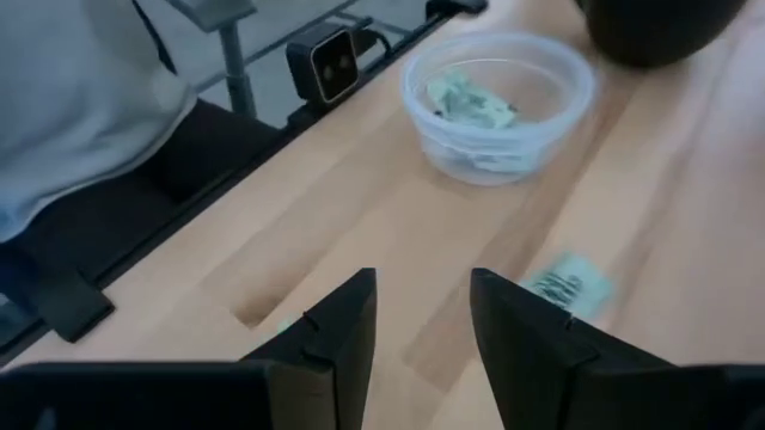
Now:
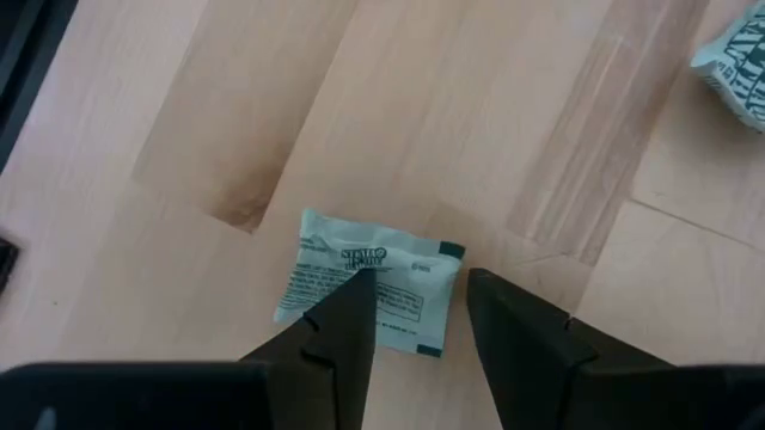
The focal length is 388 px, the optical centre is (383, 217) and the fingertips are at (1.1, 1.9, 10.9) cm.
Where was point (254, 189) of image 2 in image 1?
[263, 306]
